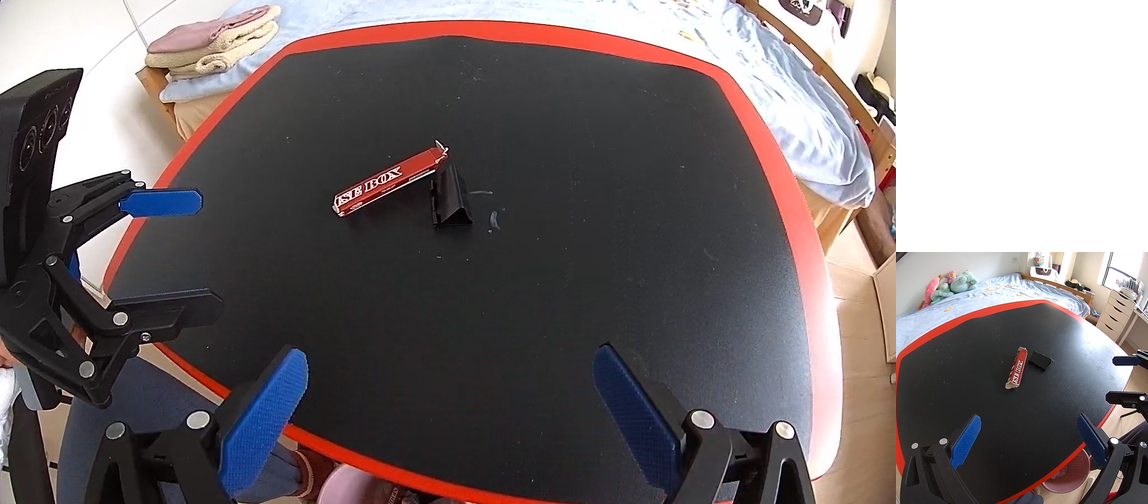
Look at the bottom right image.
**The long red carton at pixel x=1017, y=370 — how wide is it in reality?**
approximately 0.021 metres

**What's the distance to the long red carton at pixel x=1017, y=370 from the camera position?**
approximately 0.206 metres

